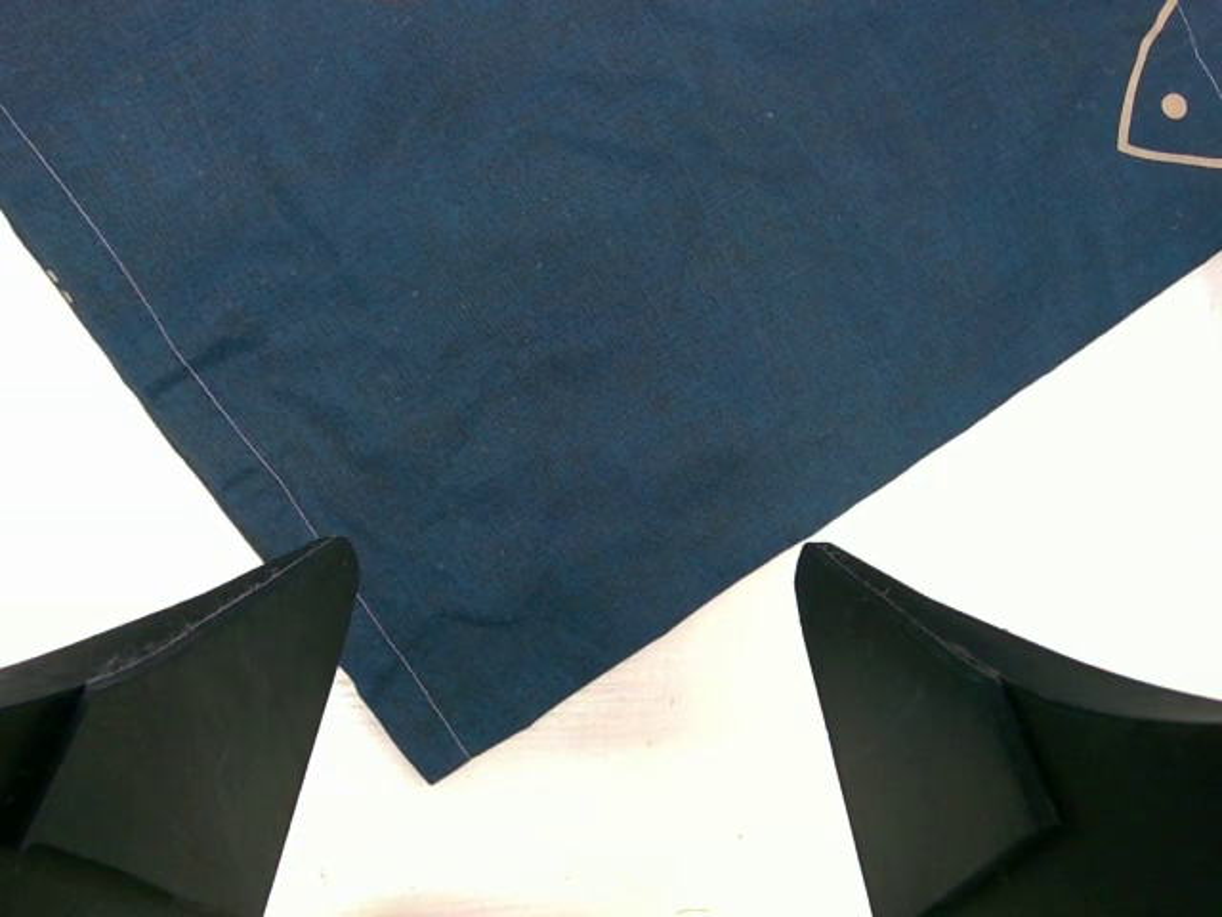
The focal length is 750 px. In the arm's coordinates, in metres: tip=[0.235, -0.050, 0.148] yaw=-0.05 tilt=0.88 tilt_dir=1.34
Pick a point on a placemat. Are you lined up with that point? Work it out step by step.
Placemat: at (571, 287)
Where the gripper would land if it went straight down: (517, 507)
Gap right in the image ≈ 0.020 m
Gap up in the image ≈ 0.081 m
Image right, in the arm's axes = (cos(yaw), sin(yaw)) = (cos(-0.05), sin(-0.05)) = (0.999, -0.050)
Image up, in the arm's axes = (-sin(yaw), cos(yaw)) = (0.050, 0.999)
Move = gap right * image right + gap up * image up = 0.020 * (0.999, -0.050) + 0.081 * (0.050, 0.999) = (0.024, 0.080) m
New position = tip + move = (0.235, -0.050) + (0.024, 0.080) = (0.259, 0.030) m
Distance to move = sqrt(0.024^2 + 0.080^2) = 0.084 m
Lined up (within 0.02 m)? 0.084 >= 0.02, so no
